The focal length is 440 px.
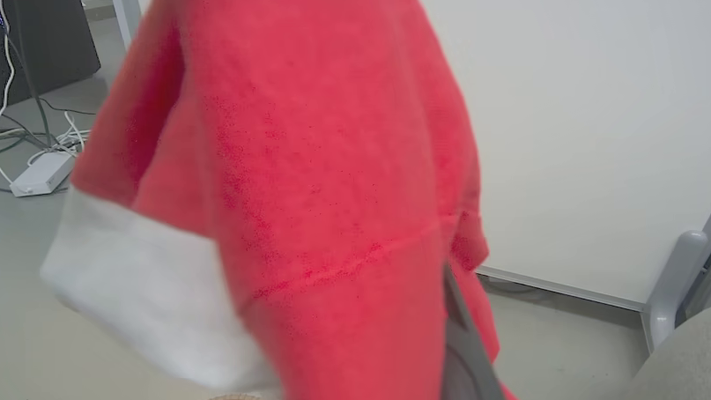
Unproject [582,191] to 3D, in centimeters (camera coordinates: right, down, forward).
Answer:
(34.8, -1.5, 62.1)

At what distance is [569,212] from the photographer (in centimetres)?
64.5

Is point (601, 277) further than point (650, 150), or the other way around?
point (601, 277)

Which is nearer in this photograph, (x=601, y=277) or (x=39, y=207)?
(x=601, y=277)

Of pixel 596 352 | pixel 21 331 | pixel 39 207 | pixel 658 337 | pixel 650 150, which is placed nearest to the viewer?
pixel 650 150

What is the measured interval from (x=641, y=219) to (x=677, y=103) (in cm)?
18.2

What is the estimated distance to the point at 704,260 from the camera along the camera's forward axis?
590mm

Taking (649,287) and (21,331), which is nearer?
(649,287)

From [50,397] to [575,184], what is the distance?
85.1 centimetres

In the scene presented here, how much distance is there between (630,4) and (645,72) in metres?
0.086

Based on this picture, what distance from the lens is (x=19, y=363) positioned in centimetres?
71.7

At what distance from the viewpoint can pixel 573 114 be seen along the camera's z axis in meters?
0.576

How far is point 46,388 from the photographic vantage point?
674mm

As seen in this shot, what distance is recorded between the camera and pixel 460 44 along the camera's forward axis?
600 millimetres

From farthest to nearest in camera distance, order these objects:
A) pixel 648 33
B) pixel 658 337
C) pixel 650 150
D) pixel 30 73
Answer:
pixel 30 73
pixel 658 337
pixel 650 150
pixel 648 33

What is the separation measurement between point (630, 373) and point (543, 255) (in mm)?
245

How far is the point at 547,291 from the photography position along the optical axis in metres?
0.808

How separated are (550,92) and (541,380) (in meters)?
0.448

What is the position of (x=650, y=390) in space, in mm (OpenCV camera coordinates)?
(294, 190, 374)

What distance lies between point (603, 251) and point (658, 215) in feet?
0.332

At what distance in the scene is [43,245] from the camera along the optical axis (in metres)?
0.981

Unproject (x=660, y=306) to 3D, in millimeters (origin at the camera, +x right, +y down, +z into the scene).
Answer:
(512, 176, 641)

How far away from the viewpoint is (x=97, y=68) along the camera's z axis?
1925mm
